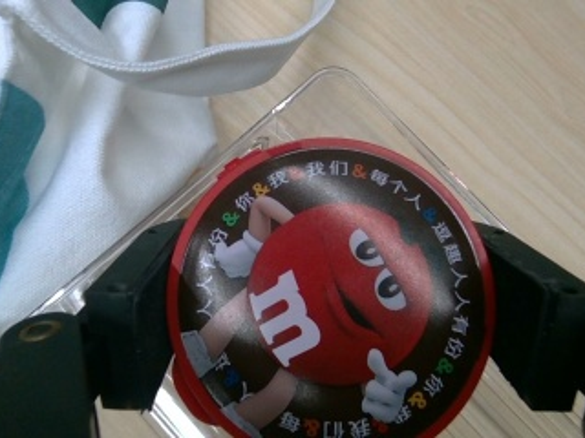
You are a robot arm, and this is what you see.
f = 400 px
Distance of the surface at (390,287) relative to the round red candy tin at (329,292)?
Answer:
~11 mm
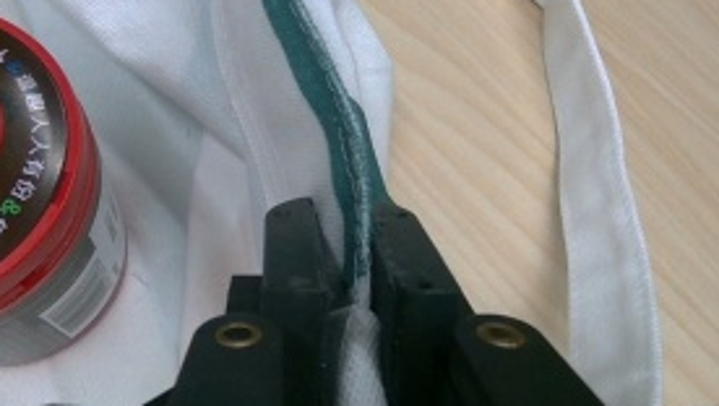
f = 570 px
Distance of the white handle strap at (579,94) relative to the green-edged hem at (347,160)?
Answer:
~152 mm
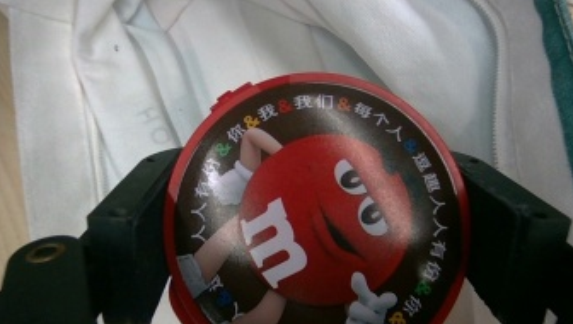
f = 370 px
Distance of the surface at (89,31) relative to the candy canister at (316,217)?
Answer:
~164 mm
